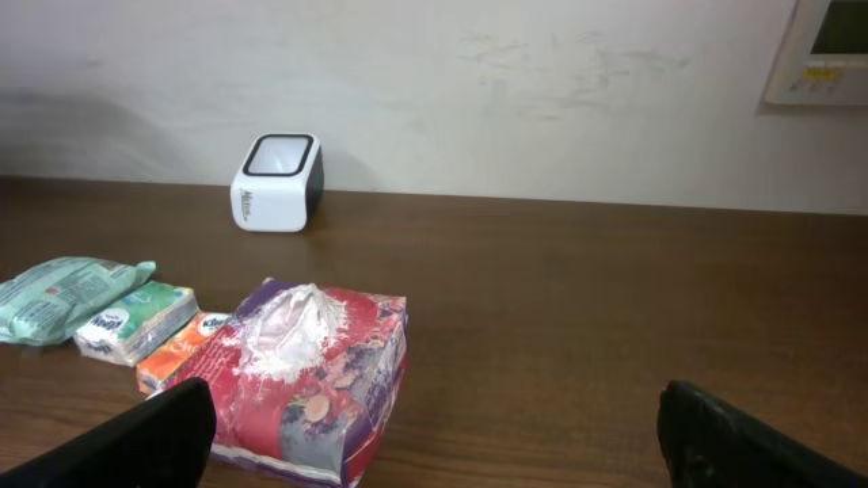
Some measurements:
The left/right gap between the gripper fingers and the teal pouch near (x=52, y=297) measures 298 mm to the left.
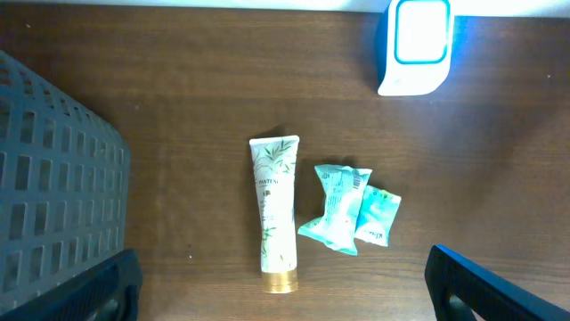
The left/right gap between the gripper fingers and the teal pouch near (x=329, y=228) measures 58 mm to the right.
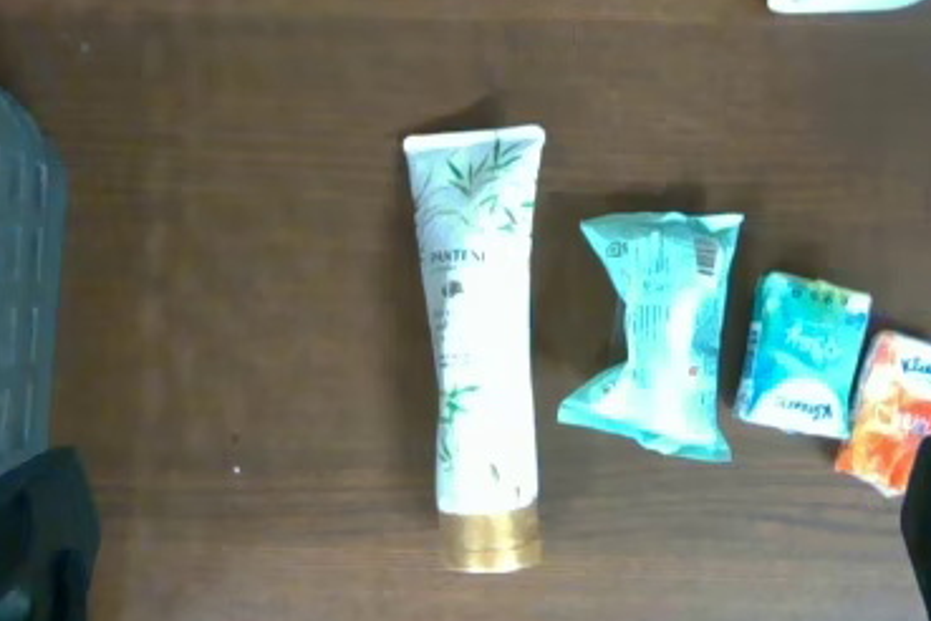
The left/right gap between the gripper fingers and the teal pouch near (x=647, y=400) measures 66 mm to the right.
